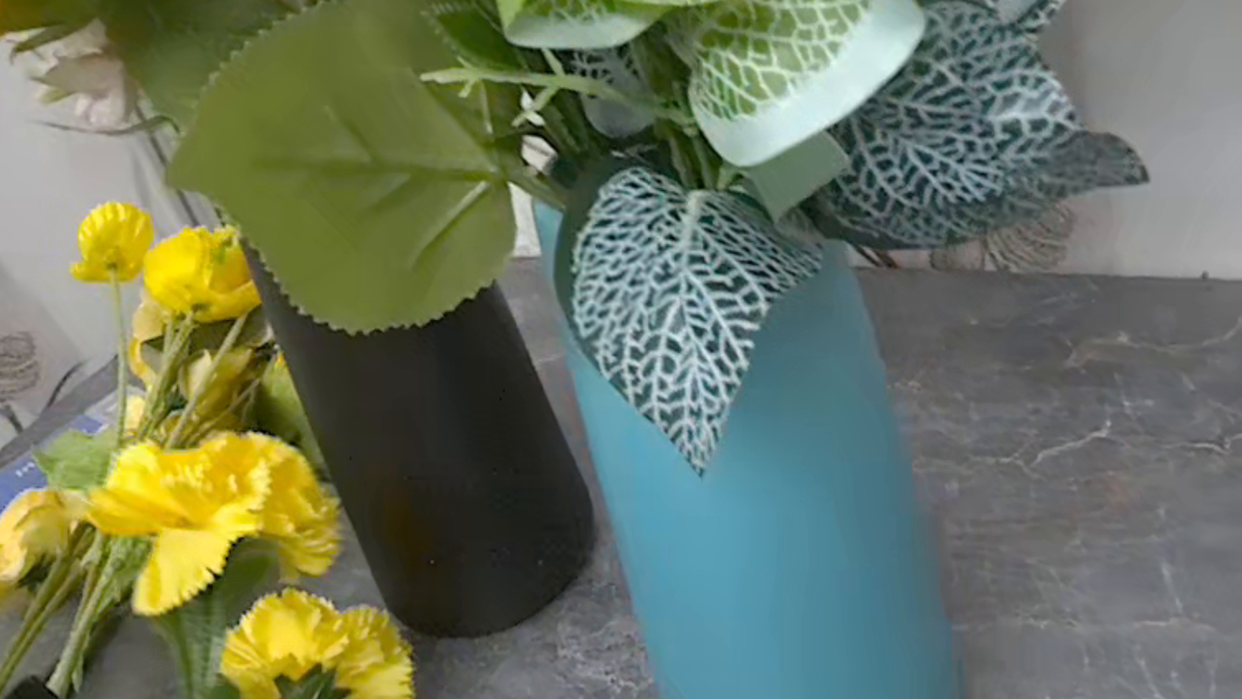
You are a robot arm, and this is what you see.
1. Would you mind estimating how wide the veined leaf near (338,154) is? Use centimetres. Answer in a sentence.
The span of the veined leaf near (338,154) from edge to edge is 5.4 cm.
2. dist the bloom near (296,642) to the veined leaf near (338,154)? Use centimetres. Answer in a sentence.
The bloom near (296,642) and the veined leaf near (338,154) are 24.0 cm apart.
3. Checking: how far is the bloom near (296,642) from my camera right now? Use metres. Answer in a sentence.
The bloom near (296,642) has a depth from the camera of 0.410 m.
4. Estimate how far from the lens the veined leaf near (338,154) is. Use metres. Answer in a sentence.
The z-distance from the camera to the veined leaf near (338,154) is 0.232 m.
